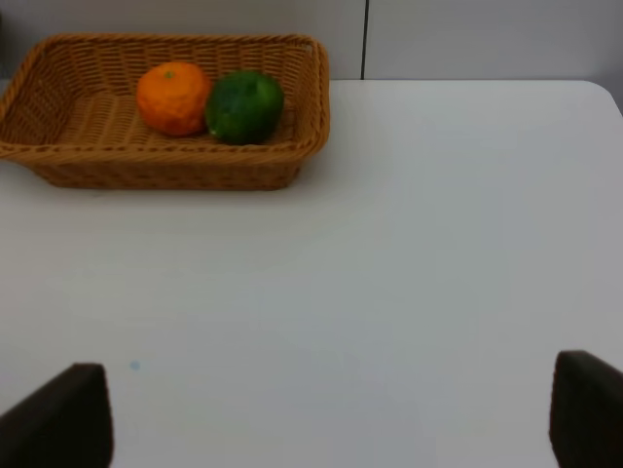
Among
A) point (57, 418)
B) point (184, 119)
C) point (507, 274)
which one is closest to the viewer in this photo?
point (57, 418)

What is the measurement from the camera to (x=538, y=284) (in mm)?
475

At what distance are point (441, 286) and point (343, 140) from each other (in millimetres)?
197

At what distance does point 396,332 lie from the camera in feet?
1.456

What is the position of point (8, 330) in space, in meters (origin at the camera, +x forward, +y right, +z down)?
(0.448, -0.229, 0.071)

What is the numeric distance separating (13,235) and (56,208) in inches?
1.69

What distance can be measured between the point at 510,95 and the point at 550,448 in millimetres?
395

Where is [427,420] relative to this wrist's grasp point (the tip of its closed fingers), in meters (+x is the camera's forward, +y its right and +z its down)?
(0.278, 0.073, 0.094)

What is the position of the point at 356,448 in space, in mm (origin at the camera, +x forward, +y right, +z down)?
(385, 27, 138)

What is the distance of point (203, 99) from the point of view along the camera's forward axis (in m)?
0.560

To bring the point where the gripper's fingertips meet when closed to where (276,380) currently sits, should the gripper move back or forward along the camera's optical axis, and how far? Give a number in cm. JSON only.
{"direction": "forward", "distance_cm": 29.8}

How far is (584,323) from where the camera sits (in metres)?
0.450

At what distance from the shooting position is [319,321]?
1.481 feet

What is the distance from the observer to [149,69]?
62.5 cm

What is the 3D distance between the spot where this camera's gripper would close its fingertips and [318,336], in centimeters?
32.5

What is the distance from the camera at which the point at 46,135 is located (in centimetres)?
57.4

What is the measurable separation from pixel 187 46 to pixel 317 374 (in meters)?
0.374

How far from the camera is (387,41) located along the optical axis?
2.083 feet

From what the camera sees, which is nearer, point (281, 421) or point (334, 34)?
point (281, 421)

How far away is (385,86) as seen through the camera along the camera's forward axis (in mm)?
661

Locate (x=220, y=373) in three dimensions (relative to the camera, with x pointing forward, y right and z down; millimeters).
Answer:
(422, -67, 98)

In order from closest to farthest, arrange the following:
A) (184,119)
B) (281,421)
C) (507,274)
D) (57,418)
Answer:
(57,418)
(281,421)
(507,274)
(184,119)

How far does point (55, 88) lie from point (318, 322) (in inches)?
14.80

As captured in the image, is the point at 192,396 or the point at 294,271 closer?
the point at 192,396

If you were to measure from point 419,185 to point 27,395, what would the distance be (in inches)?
14.24

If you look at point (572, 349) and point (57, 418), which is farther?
point (572, 349)

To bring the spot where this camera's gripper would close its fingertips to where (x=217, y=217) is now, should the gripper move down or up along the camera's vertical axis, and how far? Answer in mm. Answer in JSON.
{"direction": "up", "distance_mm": 45}
